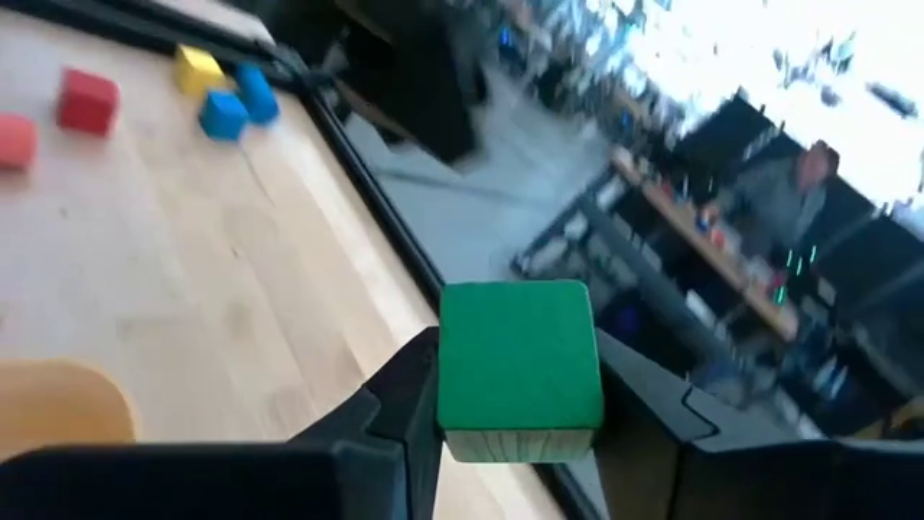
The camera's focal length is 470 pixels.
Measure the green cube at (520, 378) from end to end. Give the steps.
Real span ~ 3.7 cm
Edge pixels: (520, 282), (520, 462)
Span in the image = 462 - 282 = 180 px
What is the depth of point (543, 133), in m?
4.770
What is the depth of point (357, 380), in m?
0.336
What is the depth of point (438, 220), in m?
2.558
